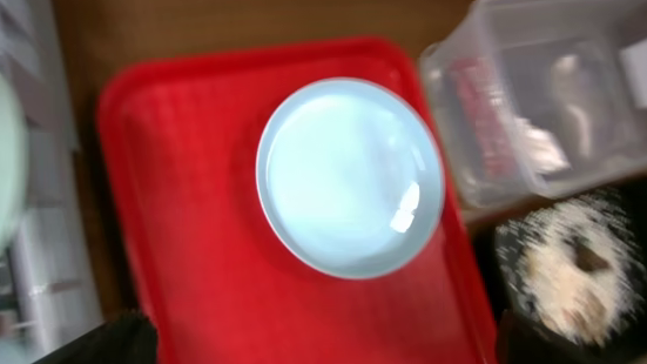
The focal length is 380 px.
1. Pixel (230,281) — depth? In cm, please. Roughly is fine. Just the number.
31
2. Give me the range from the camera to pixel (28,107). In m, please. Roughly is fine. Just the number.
0.24
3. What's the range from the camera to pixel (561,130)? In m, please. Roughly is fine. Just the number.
0.46
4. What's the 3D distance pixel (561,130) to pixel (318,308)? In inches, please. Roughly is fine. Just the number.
14
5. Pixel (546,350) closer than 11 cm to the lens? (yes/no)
Yes
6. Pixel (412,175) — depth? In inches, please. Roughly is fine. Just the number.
15
